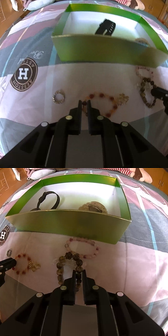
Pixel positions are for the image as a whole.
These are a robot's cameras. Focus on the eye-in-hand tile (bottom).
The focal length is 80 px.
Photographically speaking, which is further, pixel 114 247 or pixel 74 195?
pixel 74 195

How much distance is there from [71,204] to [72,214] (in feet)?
0.436

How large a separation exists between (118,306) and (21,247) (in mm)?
228

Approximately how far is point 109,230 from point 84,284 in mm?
84

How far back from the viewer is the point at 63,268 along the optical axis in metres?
0.139

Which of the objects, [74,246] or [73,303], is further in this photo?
[74,246]

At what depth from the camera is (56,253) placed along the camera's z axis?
0.149 meters

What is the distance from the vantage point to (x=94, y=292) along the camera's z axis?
7.3 centimetres

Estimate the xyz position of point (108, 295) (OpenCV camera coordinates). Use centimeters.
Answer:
(2.4, 4.1, 6.6)

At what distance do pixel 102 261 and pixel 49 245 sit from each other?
11.1 cm

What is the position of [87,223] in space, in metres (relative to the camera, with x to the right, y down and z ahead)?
(0.006, -0.041, 0.112)

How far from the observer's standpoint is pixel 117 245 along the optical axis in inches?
5.92

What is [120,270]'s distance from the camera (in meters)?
0.134

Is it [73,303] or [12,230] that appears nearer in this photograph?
[73,303]

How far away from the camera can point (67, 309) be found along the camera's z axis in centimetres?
11.2

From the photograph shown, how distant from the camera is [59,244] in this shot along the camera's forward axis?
156 mm

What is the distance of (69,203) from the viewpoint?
199 millimetres
